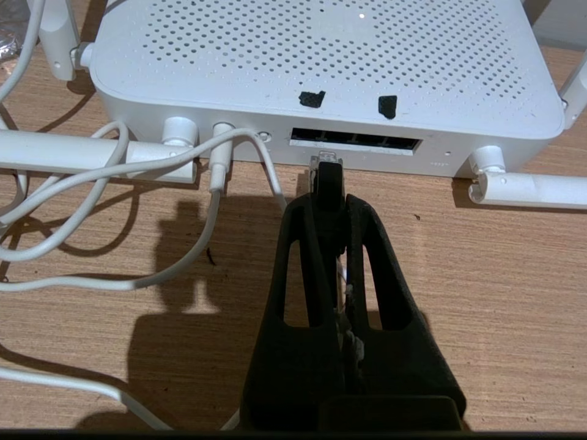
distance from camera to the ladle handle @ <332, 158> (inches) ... Not visible.
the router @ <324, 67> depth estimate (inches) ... 6.9
